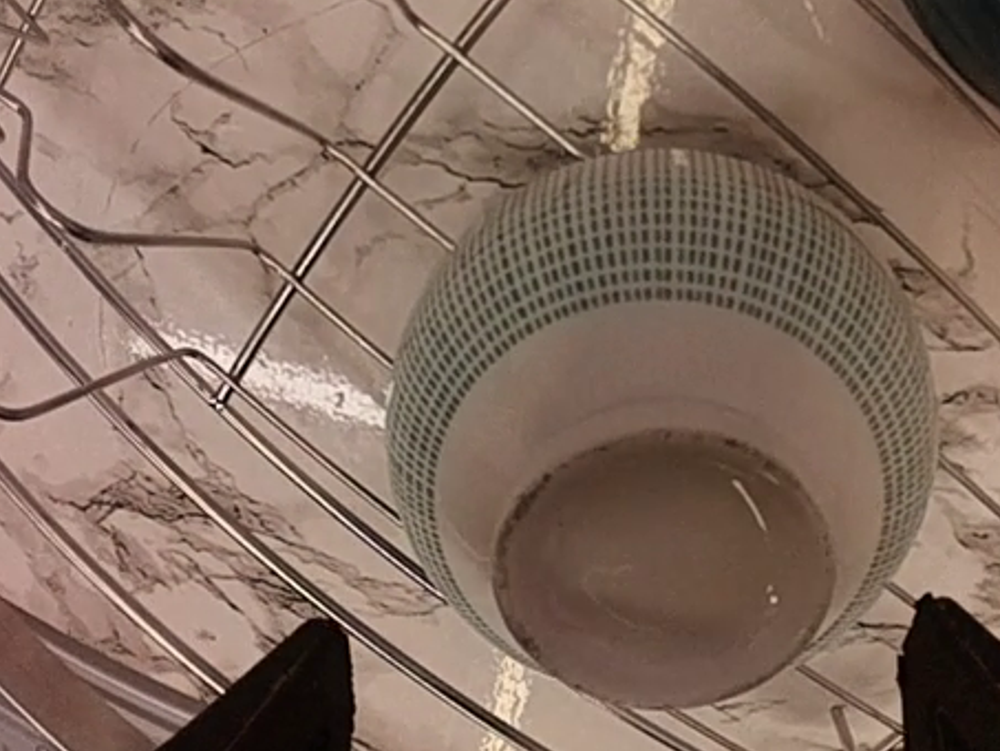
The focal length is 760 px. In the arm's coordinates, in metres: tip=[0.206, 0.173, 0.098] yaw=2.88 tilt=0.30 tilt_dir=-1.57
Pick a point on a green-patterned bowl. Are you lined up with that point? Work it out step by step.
Green-patterned bowl: pixel (663, 403)
Where the gripper would land: (623, 648)
Gap right in the image ≈ 0.006 m
Gap up in the image ≈ 0.034 m
Image right, in the arm's axes = (cos(yaw), sin(yaw)) = (cos(2.88), sin(2.88)) = (-0.966, 0.259)
Image up, in the arm's axes = (-sin(yaw), cos(yaw)) = (-0.259, -0.966)
Move = gap right × image right + gap up × image up = 0.006 × (-0.966, 0.259) + 0.034 × (-0.259, -0.966) = (-0.015, -0.031) m
Target = tip + move = (0.206, 0.173) + (-0.015, -0.031) = (0.191, 0.142) m
Length of the move = √((-0.015)² + (-0.031)²) = 0.034 m
Lined up (within 0.02 m)? 0.034 ≥ 0.02, so no
